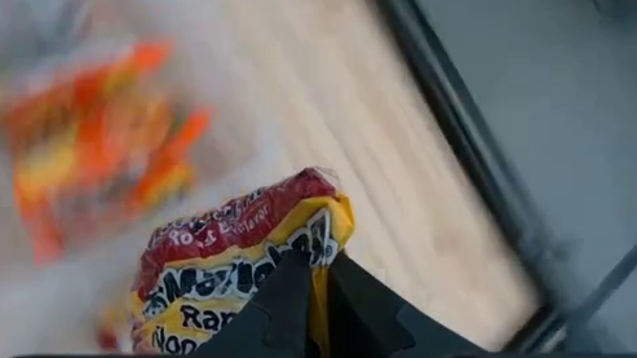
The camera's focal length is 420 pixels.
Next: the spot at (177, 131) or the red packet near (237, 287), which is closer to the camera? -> the red packet near (237, 287)
